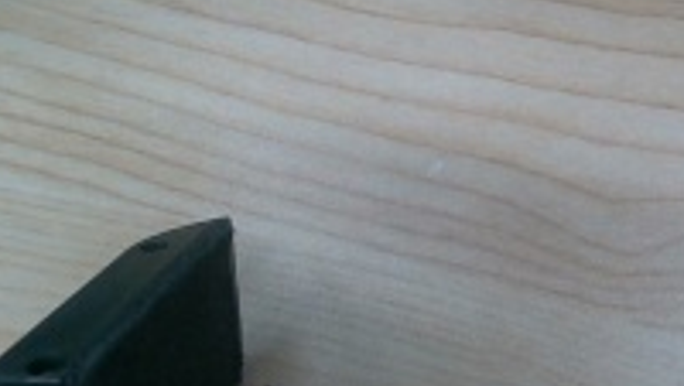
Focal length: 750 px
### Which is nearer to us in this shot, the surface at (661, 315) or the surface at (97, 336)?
the surface at (97, 336)

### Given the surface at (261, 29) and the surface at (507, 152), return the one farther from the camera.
the surface at (261, 29)

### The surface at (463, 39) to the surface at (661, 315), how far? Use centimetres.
5.9 cm

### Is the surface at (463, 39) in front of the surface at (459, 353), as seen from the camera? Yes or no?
no

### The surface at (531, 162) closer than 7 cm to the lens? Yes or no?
no

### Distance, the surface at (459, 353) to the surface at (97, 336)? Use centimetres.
5.2 cm

